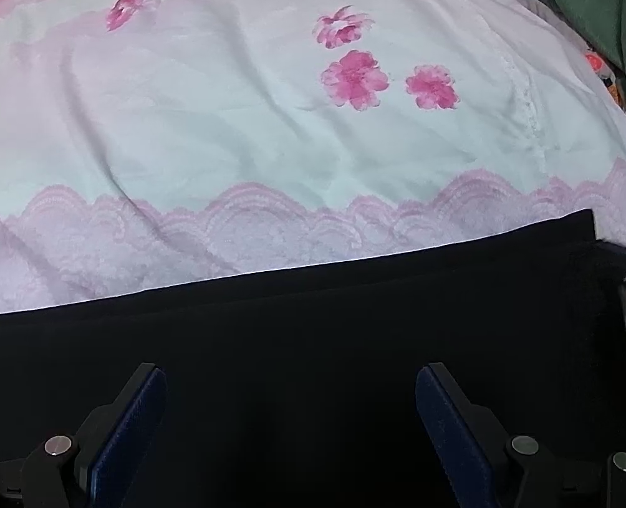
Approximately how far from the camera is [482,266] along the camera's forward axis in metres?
0.193

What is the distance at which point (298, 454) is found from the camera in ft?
0.504

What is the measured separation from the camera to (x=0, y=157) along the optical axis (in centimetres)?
24.8

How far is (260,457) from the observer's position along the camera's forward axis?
0.506 feet

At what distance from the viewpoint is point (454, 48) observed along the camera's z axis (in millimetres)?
227

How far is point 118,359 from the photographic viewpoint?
0.179 metres

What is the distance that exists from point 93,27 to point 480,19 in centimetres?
36.9

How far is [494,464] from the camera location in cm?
6.8

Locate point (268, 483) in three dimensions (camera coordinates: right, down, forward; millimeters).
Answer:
(-19, 102, 148)

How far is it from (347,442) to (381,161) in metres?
0.165

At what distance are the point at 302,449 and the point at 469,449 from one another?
9.8 centimetres

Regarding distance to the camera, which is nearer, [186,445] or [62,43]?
[186,445]

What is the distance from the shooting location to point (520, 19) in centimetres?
26.8

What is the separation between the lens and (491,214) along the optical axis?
219mm

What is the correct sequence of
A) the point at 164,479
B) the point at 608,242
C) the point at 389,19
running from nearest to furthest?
the point at 164,479
the point at 608,242
the point at 389,19

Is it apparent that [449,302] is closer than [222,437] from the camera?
No

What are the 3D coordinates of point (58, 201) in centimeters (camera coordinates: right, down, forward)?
(-17.3, -3.7, 21.9)

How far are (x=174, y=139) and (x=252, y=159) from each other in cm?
5.5

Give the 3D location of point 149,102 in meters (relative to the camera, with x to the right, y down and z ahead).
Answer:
(-0.116, -0.111, 0.244)

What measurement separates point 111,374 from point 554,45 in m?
0.419

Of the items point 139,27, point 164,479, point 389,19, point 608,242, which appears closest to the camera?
point 164,479

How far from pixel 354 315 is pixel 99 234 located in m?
0.160

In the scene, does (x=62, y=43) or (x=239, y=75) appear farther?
(x=62, y=43)
